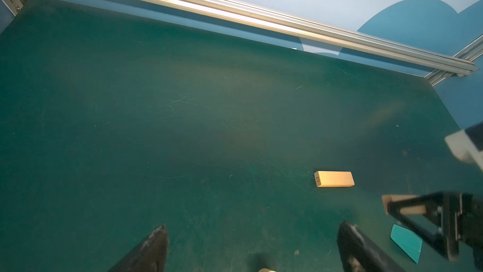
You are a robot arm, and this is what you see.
How much more forward travel do the fingers need to be level with the wider tan block seen at <326, 178> (inches)?
Answer:
7.5 inches
The wider tan block seen at <326, 178> — left of the gripper or not? Yes or no?
Answer:
No
